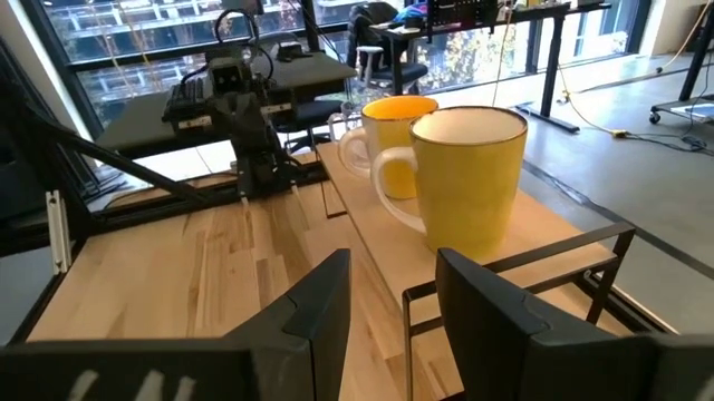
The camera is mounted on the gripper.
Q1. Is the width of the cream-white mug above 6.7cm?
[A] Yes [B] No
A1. A

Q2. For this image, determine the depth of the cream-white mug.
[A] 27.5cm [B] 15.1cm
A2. A

